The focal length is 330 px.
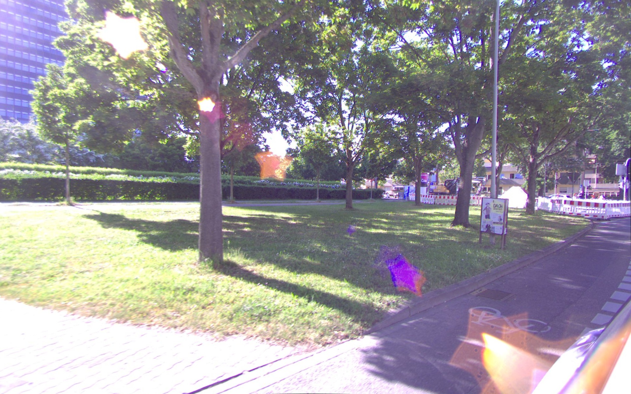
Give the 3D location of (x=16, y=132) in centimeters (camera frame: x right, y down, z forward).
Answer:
(-2846, -567, 3155)

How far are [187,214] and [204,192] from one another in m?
11.7

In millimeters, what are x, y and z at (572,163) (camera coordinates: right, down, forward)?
(45344, -5020, 56740)

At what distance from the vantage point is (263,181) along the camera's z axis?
128 feet

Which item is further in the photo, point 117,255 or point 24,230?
point 24,230

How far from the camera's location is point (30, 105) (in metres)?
14.7

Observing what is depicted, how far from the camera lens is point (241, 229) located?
10.4 metres

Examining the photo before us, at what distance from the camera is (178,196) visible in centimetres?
2656

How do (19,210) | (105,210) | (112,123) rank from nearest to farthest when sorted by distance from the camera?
(112,123) < (19,210) < (105,210)

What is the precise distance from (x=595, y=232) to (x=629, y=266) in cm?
723

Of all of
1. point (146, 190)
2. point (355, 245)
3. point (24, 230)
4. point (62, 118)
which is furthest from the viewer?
point (146, 190)

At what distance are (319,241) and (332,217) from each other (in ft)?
24.0

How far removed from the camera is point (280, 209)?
2015cm

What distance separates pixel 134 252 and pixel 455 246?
279 inches

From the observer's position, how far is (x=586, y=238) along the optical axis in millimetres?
10910

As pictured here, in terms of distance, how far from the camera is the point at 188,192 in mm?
25737

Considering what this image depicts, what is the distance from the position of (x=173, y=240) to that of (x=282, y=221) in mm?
5770

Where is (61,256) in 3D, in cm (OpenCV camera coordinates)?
(-466, 114, 610)

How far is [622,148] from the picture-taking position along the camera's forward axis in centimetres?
6287

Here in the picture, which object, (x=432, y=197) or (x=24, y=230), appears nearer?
(x=24, y=230)

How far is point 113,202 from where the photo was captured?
18479 millimetres

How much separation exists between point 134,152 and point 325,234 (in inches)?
1475

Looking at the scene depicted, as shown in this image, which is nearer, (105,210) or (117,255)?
(117,255)
